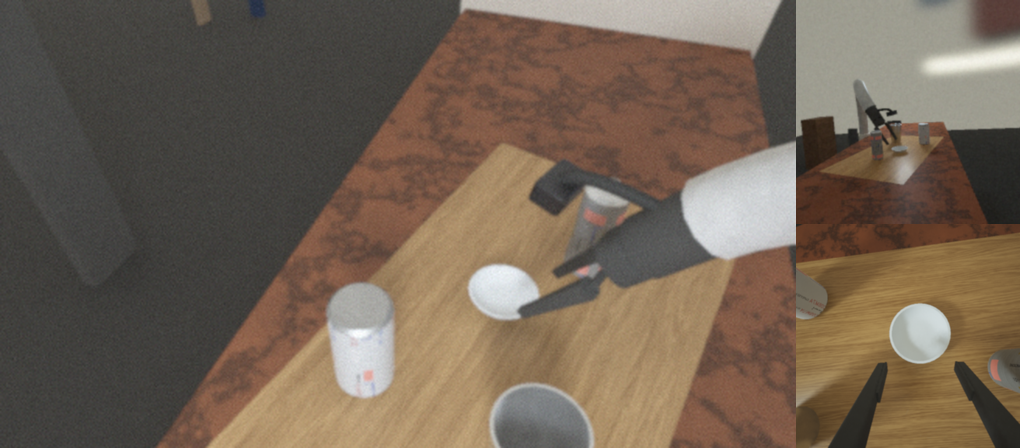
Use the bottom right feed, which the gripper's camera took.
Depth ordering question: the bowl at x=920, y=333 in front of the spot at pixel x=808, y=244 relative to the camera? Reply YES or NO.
YES
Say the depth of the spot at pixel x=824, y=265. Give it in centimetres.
23.2 cm
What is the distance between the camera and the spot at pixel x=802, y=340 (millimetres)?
212 mm
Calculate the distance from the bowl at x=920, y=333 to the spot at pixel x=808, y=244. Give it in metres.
0.272 m
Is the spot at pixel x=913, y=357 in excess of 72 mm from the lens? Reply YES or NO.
YES
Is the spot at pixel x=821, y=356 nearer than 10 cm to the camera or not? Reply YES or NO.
NO
